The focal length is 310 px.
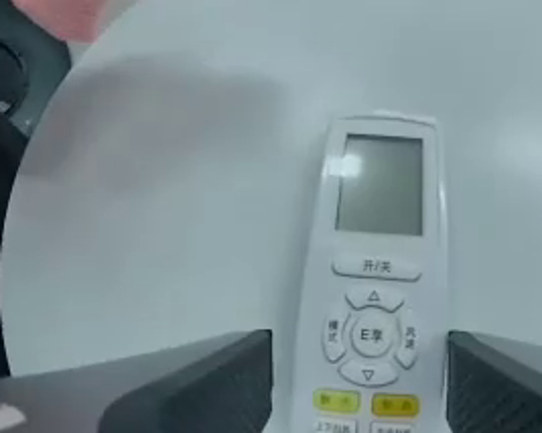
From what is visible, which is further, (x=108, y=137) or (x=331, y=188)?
(x=108, y=137)

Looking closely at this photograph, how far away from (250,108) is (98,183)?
0.320ft

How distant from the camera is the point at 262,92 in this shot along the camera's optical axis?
0.165m

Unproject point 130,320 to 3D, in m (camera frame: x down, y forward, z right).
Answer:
(0.050, 0.148, -0.069)

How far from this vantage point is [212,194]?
0.154m

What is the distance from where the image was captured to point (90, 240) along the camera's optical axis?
167 mm

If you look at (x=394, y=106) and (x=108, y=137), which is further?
(x=108, y=137)

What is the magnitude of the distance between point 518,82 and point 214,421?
21.0 centimetres

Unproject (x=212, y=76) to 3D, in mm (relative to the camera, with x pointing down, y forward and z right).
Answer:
(-82, 177, -38)

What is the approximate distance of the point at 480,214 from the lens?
0.115 meters

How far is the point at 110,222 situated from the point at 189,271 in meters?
0.057

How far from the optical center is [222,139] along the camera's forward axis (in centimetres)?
16.2

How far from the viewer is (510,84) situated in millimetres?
125

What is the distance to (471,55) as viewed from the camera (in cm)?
13.7

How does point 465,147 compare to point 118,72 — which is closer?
point 465,147

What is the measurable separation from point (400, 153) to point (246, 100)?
9.2cm

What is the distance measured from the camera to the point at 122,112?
7.35 inches
